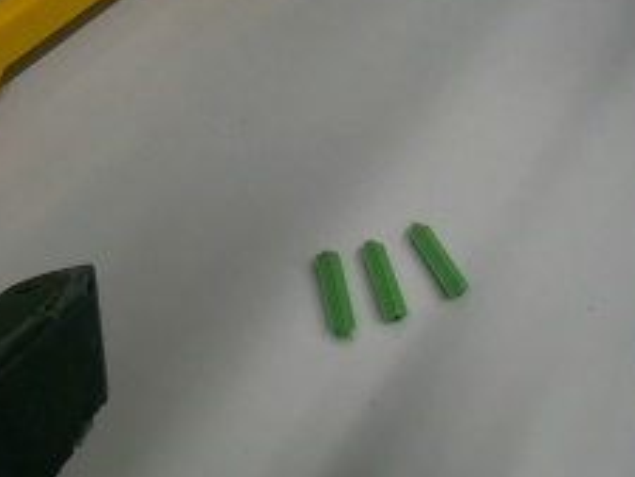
Operator: What is the direct line distance between pixel (x=382, y=230) and pixel (x=43, y=162)? Answer in meters.
Robot: 0.110 metres
Operator: What is the direct line distance between pixel (x=88, y=43) and pixel (x=52, y=441)? Answer in meters.
Robot: 0.186 metres
Operator: What is the direct line distance between pixel (x=404, y=455) and pixel (x=88, y=18)? Answer in meters.
Robot: 0.193 metres
